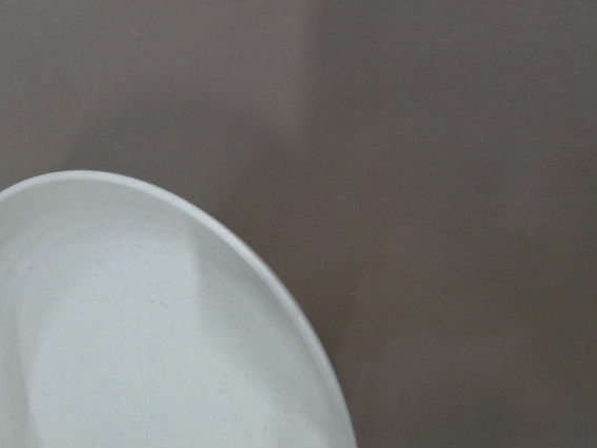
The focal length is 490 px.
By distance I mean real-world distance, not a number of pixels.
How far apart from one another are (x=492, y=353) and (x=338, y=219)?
0.080 m

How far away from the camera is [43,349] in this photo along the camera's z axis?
0.689ft

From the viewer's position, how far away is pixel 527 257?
179 millimetres

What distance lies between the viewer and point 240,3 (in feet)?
0.686

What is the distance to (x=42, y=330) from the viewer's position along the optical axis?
0.209m

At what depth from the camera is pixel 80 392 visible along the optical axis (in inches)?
8.15

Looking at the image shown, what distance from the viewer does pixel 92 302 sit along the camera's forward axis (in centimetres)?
20.0

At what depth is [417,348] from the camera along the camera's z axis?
19.7cm

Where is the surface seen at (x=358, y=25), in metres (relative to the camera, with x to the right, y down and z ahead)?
(0.024, -0.078, 0.192)

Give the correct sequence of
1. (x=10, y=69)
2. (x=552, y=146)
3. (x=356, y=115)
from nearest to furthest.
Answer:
1. (x=552, y=146)
2. (x=356, y=115)
3. (x=10, y=69)

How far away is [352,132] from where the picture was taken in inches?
7.78

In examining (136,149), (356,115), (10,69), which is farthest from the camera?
(10,69)

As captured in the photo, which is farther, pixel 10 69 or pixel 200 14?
pixel 10 69

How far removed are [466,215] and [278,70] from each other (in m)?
0.097

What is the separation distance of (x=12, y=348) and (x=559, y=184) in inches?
9.10

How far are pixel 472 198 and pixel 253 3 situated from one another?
4.79 inches

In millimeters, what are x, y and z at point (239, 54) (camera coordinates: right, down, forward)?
(-25, -73, 211)

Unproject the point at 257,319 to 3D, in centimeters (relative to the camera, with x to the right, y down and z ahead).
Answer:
(-1.5, 3.5, 18.0)

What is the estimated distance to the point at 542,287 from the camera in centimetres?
17.9

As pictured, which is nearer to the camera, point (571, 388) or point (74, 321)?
point (571, 388)

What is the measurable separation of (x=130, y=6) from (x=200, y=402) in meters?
0.179

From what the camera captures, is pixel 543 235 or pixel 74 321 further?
pixel 74 321

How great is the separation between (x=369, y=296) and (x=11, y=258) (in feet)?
0.482
